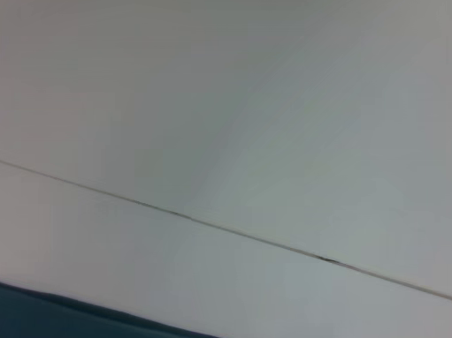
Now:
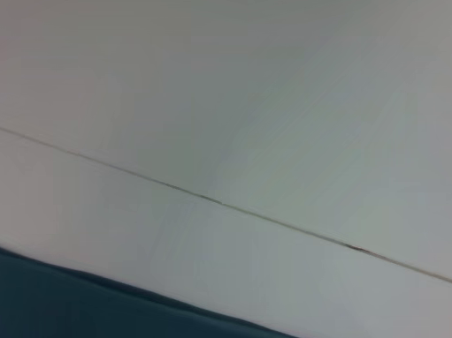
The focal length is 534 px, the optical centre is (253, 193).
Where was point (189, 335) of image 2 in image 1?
out of view
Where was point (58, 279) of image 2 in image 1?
[30, 302]
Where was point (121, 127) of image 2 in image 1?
[93, 147]
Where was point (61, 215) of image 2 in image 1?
[32, 238]
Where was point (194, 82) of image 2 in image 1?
[165, 100]
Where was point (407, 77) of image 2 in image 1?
[374, 88]
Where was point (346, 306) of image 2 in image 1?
[316, 317]
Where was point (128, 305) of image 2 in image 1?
[100, 326]
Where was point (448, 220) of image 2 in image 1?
[415, 228]
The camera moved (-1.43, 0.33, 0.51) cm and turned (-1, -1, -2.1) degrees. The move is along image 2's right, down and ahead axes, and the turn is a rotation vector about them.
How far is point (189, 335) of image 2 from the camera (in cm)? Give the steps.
In image 1: out of view, so can't triangulate
Depth ≈ 30.6 cm
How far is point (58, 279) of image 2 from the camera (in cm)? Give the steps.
In image 1: (30, 302)
Lens distortion: small
Corrected for the turn = (30, 302) rotated by (1, 1, 2.1) degrees = (38, 284)
Parallax in x = 38 − 58 = -20 px
Pixels from centre = 38 − 253 = -215 px
Depth = (focal length × move right − pixels from centre × move ahead) ÷ parallax = (534 × (-1.43) − (-215) × 0.51) ÷ (-20) = (-763.62 − (-109.65)) ÷ (-20) = -653.97 ÷ (-20) = 32.7 cm
